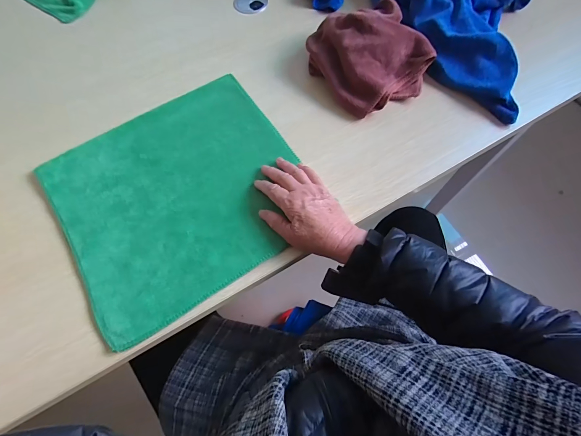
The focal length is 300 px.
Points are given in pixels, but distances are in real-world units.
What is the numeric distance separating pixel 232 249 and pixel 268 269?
0.054m

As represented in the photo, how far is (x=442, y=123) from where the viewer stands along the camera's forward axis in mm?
491

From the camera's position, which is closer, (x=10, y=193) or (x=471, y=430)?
(x=471, y=430)

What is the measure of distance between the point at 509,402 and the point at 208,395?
407 millimetres

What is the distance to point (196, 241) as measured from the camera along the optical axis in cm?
40.9

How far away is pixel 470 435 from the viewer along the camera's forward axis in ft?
0.488

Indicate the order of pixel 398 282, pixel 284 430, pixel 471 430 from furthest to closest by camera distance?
pixel 398 282 → pixel 284 430 → pixel 471 430

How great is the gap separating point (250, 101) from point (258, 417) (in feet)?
1.451

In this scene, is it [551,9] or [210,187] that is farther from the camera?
[551,9]

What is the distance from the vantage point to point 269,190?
399 mm

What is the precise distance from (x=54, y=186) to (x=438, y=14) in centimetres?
67.4

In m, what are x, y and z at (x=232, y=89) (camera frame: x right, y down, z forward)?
(-0.097, -0.217, 0.510)

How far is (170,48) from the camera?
0.595 metres

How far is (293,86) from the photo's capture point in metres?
0.529

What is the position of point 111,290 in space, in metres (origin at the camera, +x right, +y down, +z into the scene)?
(-0.223, 0.090, 0.385)

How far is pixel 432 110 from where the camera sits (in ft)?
1.639

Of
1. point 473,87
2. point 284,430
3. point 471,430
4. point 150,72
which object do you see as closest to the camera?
point 471,430

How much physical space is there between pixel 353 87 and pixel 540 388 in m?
0.445

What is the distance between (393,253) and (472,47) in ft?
1.324

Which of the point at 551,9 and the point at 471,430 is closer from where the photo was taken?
the point at 471,430

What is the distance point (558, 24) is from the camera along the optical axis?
0.557 metres

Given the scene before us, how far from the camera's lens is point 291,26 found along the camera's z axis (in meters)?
0.596

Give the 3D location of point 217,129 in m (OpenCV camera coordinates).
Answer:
(-0.114, -0.139, 0.476)
